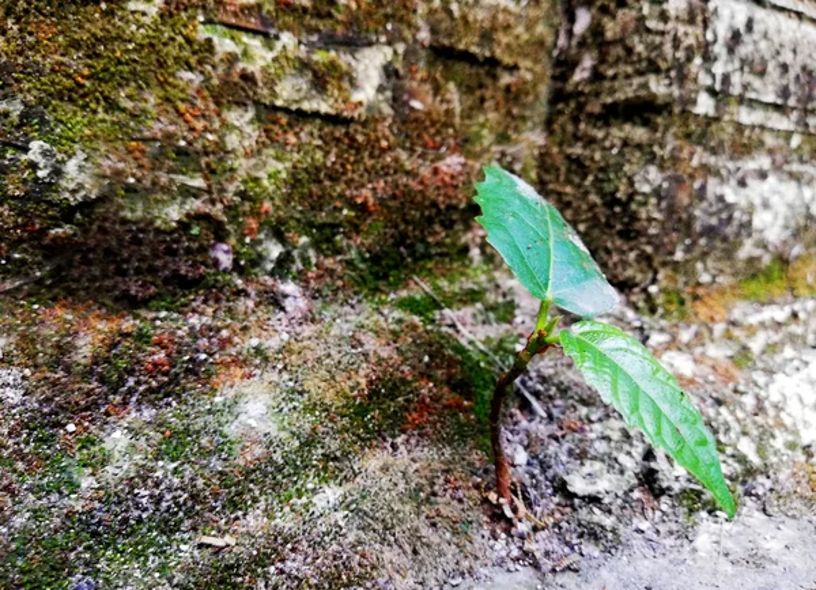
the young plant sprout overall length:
11 cm
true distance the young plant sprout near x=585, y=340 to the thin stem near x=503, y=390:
3 cm
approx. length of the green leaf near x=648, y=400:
6 cm
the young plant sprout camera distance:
16 cm
